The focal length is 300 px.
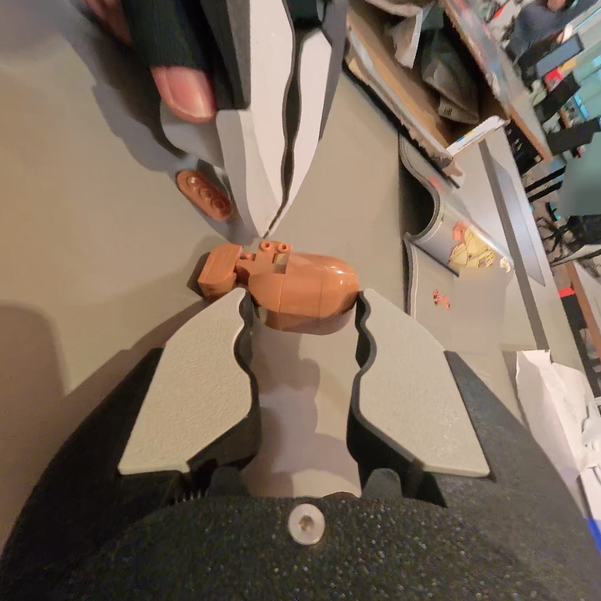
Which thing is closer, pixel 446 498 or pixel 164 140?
pixel 446 498

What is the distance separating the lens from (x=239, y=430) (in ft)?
0.22

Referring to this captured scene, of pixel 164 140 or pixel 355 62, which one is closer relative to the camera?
pixel 164 140

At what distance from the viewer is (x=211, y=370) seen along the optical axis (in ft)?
0.27

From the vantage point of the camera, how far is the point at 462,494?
0.183 feet

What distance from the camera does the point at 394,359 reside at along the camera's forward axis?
0.09 meters

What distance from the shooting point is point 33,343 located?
4.17 inches

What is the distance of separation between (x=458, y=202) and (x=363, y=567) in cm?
40.8

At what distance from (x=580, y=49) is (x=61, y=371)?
379.2cm

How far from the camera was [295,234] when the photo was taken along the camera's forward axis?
0.20 m

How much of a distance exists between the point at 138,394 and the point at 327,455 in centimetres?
11.5

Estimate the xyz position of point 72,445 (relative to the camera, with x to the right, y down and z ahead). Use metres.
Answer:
(-0.048, 0.031, 0.064)

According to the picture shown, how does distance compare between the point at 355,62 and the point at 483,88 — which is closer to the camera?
the point at 355,62

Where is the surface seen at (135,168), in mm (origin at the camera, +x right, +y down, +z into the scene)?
(-79, -63, 151)

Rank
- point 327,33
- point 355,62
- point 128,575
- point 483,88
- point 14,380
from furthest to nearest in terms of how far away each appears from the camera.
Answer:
1. point 483,88
2. point 355,62
3. point 327,33
4. point 14,380
5. point 128,575

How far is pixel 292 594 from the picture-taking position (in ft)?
0.13

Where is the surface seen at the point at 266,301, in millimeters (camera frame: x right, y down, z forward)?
(-14, 1, 125)

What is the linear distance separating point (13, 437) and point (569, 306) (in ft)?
6.32

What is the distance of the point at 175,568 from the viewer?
0.140 ft

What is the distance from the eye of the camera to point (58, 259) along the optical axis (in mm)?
119

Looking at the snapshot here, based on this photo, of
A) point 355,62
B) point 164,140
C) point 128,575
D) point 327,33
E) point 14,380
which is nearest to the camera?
point 128,575

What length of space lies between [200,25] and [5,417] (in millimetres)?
146

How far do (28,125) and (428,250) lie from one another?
0.889 feet
